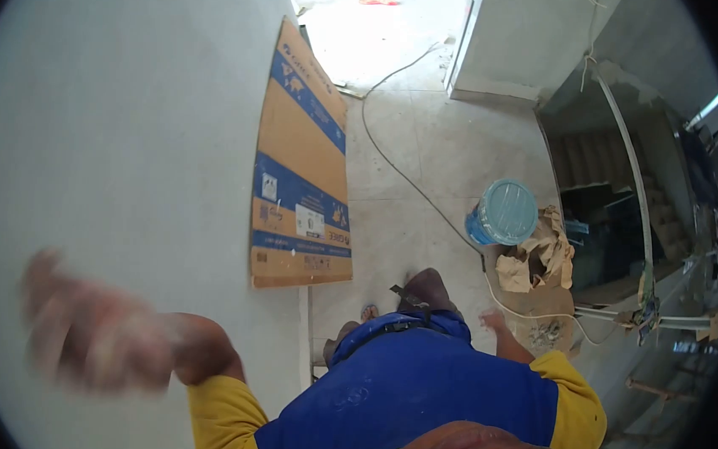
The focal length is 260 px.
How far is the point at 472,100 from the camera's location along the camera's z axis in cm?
153.7

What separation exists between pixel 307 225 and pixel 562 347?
1763 millimetres

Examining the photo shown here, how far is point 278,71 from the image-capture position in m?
0.841

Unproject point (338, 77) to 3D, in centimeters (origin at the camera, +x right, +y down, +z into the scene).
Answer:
(-13.8, -105.6, 165.5)

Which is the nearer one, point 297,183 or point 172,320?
point 172,320

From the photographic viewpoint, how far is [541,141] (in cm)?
148.6

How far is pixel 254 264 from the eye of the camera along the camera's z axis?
0.676m

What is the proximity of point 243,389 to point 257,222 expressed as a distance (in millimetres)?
527

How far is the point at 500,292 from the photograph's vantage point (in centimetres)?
134.6

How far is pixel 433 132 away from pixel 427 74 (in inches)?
20.59

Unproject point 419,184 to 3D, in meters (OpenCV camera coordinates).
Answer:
(0.357, -0.236, 1.501)

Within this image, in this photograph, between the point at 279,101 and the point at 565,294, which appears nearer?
the point at 279,101

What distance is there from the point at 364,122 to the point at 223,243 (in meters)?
1.303

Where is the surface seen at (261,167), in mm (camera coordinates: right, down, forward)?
(-301, -177, 752)

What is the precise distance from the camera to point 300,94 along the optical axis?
3.298 feet

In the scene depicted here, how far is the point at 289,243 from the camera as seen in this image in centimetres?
86.4

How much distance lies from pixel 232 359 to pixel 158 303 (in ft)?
0.707

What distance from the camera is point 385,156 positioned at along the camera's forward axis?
59.56 inches

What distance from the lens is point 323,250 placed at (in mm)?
1106

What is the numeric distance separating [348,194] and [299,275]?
68.8 centimetres

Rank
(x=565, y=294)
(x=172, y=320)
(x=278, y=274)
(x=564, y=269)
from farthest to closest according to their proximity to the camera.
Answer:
1. (x=565, y=294)
2. (x=564, y=269)
3. (x=278, y=274)
4. (x=172, y=320)

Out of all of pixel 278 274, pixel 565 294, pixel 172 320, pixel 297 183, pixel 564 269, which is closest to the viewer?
pixel 172 320

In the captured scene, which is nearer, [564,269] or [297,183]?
[297,183]
